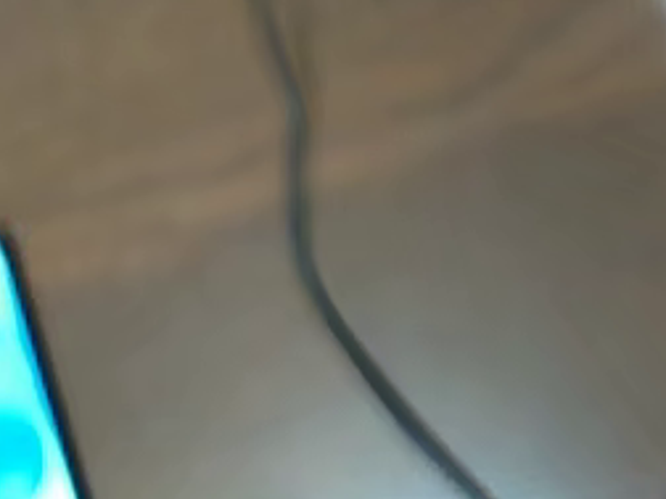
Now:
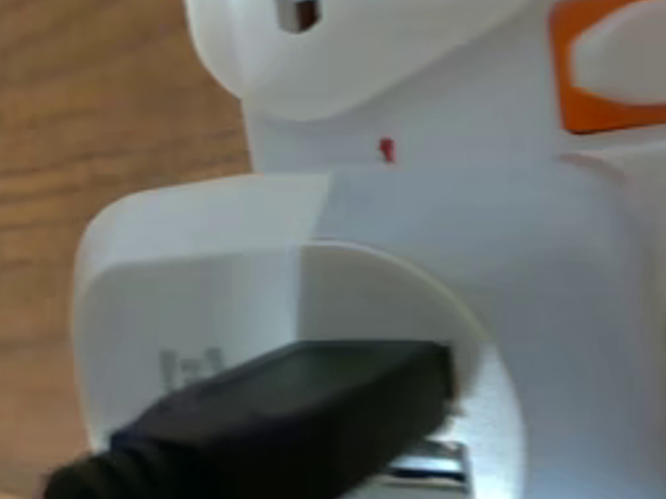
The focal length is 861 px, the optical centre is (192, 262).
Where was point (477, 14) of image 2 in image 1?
out of view
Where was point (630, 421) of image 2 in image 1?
out of view
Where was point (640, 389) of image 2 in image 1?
out of view
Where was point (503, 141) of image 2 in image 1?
out of view
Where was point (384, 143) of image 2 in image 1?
out of view
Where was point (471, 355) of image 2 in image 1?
out of view
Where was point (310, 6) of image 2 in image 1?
out of view
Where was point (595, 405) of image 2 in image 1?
out of view
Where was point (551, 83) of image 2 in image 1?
out of view
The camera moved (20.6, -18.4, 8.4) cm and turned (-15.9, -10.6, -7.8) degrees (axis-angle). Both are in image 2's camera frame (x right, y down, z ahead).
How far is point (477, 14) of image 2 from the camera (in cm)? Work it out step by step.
Same point in image 1: out of view, so can't triangulate
Estimated depth: about 9.9 cm
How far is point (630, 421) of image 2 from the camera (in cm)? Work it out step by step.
Same point in image 1: out of view, so can't triangulate
Estimated depth: about 7.4 cm
